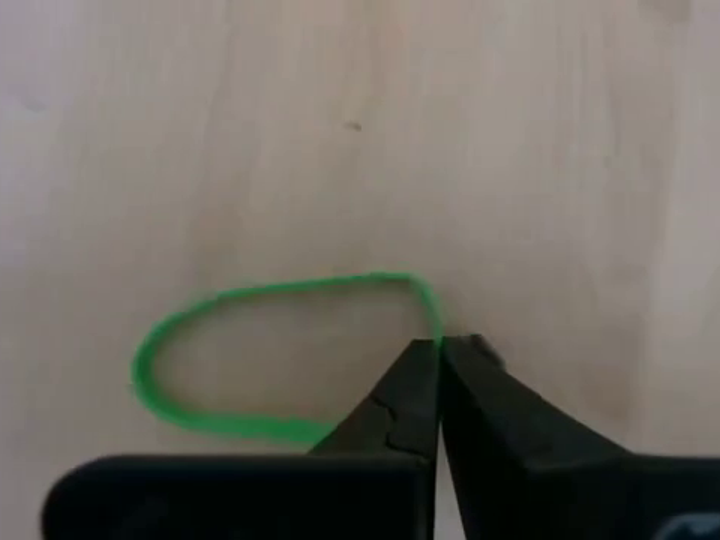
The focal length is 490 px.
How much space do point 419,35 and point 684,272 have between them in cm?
8.3

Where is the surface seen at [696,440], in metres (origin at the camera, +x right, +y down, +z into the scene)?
(0.078, 0.039, 0.107)

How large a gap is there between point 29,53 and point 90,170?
3.1cm

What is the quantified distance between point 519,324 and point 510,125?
4.6 centimetres

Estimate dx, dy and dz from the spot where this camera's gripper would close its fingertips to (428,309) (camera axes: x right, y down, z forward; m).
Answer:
(-0.001, -0.010, 0.003)

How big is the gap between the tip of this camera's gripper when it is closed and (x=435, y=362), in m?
0.020

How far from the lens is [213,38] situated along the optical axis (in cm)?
11.5

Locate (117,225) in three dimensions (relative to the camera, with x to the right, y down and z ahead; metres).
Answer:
(-0.056, -0.010, 0.116)

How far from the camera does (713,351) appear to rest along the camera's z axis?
0.107m

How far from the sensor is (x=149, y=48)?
11.6 centimetres

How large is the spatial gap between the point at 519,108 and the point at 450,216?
0.098ft

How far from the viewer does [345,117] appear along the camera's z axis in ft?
0.370

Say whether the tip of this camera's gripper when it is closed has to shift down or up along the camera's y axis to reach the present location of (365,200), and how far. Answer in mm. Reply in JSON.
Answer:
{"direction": "up", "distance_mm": 35}

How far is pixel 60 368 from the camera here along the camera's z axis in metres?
0.116

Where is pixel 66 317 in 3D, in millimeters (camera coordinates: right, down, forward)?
(-68, 11, 116)

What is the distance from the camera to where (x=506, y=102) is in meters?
0.111

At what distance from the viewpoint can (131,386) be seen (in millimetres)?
115

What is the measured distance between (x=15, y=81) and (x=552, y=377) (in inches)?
5.63

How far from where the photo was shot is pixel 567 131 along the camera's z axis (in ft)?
0.360

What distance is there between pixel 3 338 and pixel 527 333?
0.122 m

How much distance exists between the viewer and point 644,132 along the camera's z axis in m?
0.109

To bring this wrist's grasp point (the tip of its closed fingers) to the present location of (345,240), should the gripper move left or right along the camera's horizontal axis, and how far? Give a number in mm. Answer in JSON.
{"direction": "left", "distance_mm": 20}
